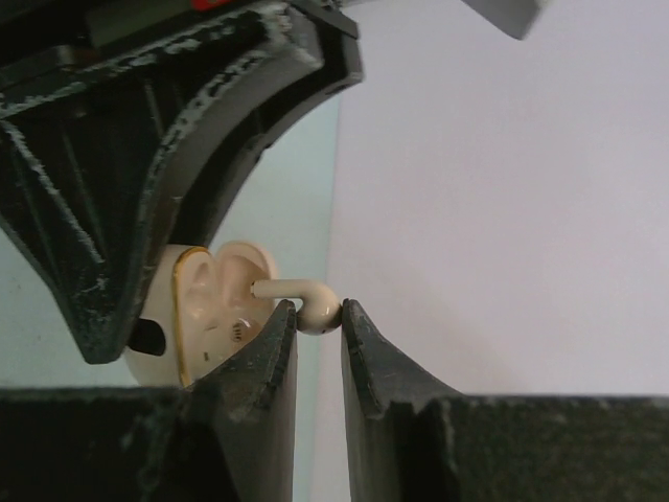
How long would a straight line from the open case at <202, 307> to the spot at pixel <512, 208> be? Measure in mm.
681mm
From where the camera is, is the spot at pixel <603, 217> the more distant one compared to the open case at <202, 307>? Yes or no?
Yes
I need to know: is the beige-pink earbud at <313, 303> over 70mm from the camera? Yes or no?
Yes
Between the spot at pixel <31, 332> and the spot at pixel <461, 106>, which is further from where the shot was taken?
The spot at pixel <461, 106>
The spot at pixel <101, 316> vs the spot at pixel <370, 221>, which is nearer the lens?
The spot at pixel <101, 316>
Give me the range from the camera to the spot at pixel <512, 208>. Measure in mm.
735mm
